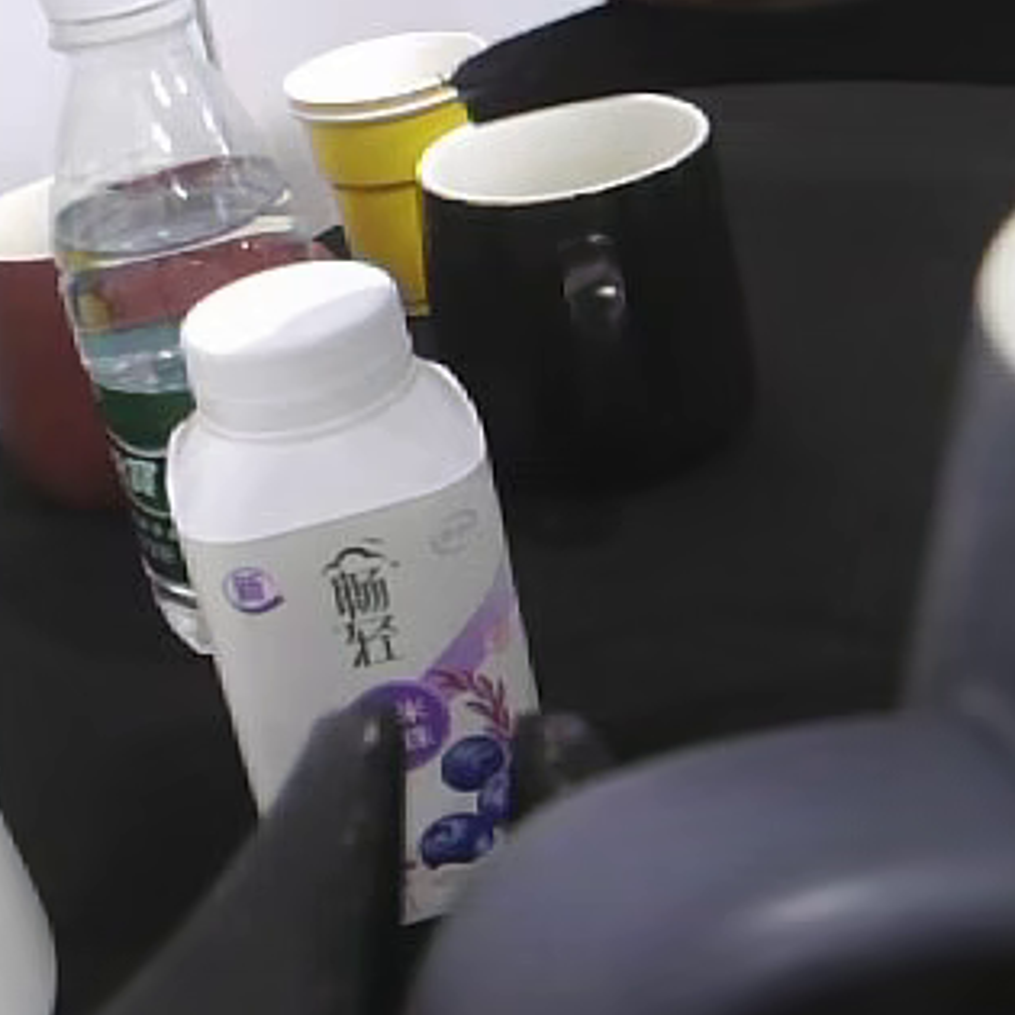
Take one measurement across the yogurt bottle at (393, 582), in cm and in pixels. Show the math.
True size ≈ 5.3 cm
Opposite edges: (207, 633), (506, 552)
Size in pixels = sqrt((506 - 207)^2 + (633 - 552)^2) = 310 px
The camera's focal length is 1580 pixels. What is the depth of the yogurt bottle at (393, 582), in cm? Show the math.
Depth = focal length * true size / size in pixels = 1580 * 5.3 / 310 = 27.0 cm
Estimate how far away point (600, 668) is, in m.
0.342
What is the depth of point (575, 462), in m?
0.406
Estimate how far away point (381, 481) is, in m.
0.259
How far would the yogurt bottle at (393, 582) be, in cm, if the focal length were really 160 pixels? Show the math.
Depth = focal length * true size / size in pixels = 160 * 5.3 / 310 = 2.7 cm
